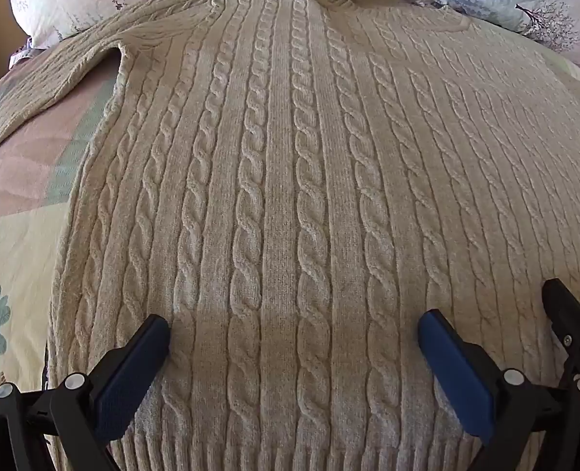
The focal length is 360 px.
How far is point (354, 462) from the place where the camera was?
9.0 centimetres

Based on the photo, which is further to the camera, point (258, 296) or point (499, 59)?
point (499, 59)

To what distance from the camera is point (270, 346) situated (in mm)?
107

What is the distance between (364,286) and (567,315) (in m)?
0.08

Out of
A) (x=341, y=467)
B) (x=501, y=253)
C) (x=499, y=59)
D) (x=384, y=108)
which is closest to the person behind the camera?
(x=341, y=467)

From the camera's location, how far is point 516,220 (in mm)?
133

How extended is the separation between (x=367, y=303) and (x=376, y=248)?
0.073 ft

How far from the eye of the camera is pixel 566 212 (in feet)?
0.45

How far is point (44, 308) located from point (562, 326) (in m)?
0.24

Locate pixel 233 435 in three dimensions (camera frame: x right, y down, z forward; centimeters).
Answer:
(-1.9, 6.4, 9.4)

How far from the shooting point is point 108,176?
0.14 m

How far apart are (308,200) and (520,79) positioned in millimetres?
272

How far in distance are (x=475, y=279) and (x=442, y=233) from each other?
0.02 meters

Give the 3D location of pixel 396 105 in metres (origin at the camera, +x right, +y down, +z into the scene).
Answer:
(0.064, -0.081, 0.190)

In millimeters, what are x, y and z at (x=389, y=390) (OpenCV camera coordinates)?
(33, 51, 100)

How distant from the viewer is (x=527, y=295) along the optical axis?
11.4 centimetres

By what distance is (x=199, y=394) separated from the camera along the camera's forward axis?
0.10 m

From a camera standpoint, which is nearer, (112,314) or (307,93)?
(112,314)

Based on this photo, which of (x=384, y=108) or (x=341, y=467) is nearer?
(x=341, y=467)

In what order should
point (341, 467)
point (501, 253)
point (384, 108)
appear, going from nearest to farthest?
1. point (341, 467)
2. point (501, 253)
3. point (384, 108)

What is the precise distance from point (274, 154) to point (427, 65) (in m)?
0.17

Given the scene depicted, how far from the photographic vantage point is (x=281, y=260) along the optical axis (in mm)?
122

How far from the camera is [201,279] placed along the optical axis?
4.68 inches
